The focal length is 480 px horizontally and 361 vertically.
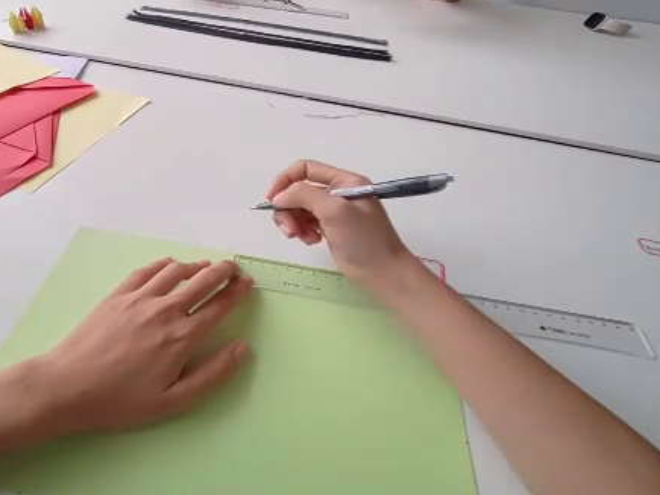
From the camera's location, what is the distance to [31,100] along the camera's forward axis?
43.9cm

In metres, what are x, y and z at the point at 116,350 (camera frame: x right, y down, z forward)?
(-0.123, 0.079, 0.284)

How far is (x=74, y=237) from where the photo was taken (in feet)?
1.184

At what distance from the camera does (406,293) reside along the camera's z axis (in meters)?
0.327

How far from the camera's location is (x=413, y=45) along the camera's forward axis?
0.710m

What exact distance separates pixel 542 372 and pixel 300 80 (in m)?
0.460

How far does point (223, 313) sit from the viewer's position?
0.336 m

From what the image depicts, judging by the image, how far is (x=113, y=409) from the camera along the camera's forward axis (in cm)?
28.1

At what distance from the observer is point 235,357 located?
1.091 feet

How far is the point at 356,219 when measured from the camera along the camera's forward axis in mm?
317

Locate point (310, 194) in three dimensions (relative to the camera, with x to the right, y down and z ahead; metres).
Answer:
(-0.012, -0.045, 0.315)

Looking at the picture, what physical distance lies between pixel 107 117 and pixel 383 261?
13.81 inches

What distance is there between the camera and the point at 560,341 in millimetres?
429

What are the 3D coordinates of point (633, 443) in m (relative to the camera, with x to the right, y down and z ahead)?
(0.138, 0.117, 0.305)
